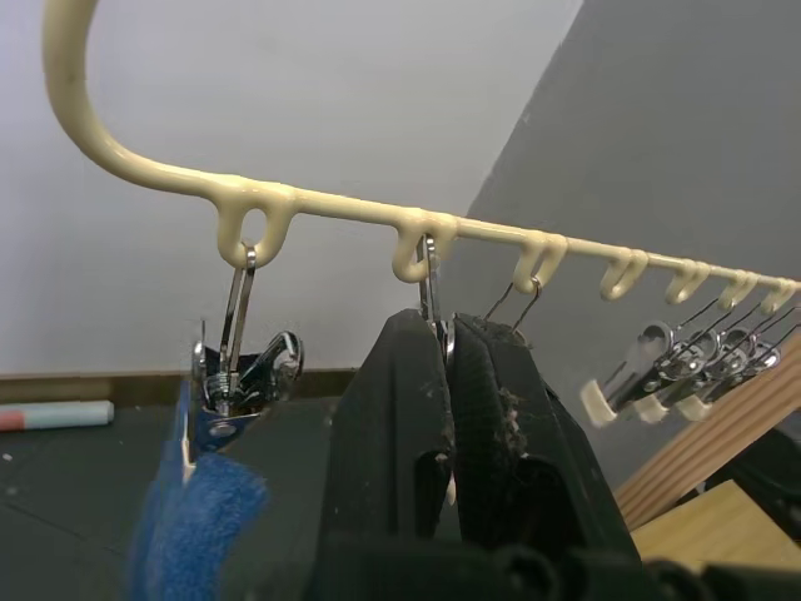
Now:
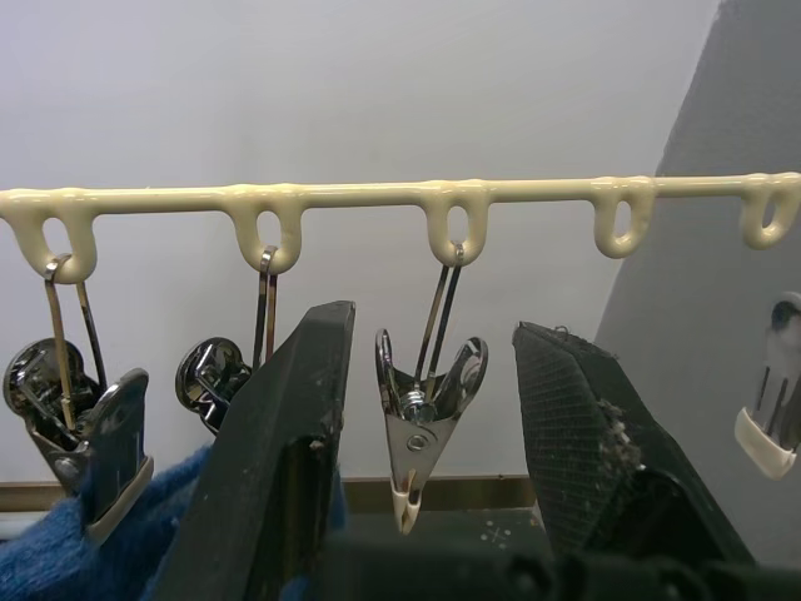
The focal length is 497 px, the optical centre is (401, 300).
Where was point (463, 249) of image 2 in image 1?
moved
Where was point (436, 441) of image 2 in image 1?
moved
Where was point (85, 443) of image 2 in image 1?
moved
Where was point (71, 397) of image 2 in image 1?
moved
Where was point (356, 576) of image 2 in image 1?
on the gripper
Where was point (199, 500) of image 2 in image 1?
on the gripper
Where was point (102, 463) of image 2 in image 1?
moved
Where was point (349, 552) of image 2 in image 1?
on the gripper
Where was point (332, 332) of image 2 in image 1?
on the gripper
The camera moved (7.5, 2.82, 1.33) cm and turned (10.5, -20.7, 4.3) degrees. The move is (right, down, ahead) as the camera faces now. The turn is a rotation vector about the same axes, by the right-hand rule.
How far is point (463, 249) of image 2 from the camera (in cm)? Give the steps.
Same point in image 1: it moved, so can't triangulate
Depth by eye ~ 17.1 cm
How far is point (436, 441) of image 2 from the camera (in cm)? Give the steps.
Same point in image 1: it moved, so can't triangulate
Depth by eye ~ 17.1 cm
